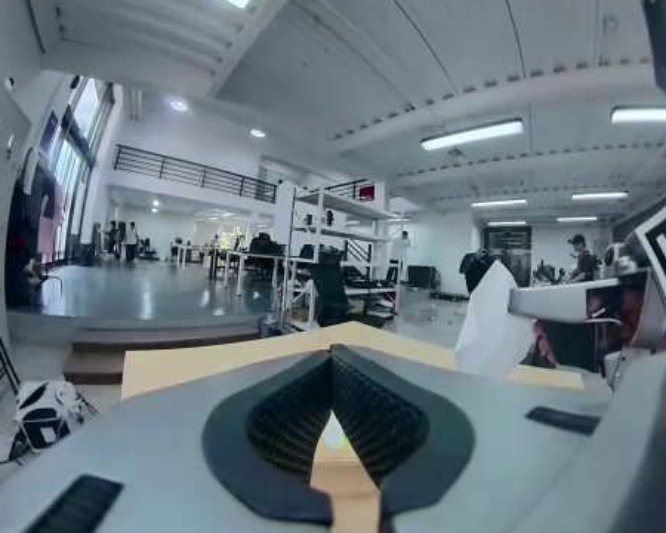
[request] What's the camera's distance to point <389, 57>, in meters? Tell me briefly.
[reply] 1.43 m or so.
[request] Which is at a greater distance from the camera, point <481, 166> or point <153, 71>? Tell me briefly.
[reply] Farther: point <481, 166>
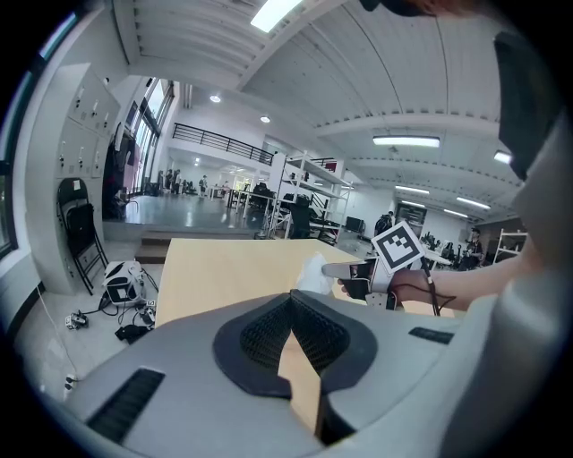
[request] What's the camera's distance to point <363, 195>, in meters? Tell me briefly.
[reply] 4.78 m or so.
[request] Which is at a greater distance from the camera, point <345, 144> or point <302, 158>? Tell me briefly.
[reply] Farther: point <345, 144>
